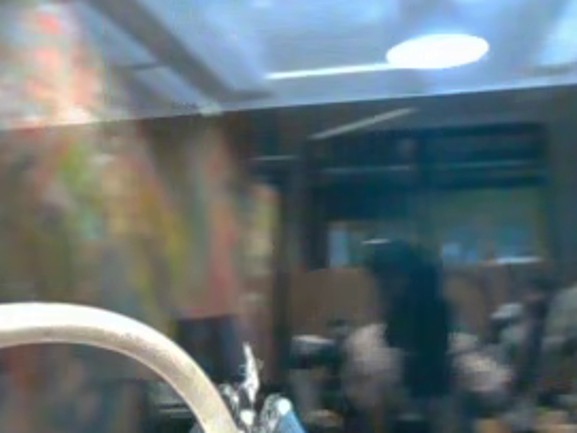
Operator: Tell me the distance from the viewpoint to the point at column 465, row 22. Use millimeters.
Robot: 2220
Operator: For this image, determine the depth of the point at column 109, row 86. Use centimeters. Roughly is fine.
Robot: 207
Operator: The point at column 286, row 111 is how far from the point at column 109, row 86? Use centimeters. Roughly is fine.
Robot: 55
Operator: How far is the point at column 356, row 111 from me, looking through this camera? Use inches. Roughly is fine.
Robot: 83
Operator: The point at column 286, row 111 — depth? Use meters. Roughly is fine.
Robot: 2.14
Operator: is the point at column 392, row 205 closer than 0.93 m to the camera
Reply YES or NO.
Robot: NO.
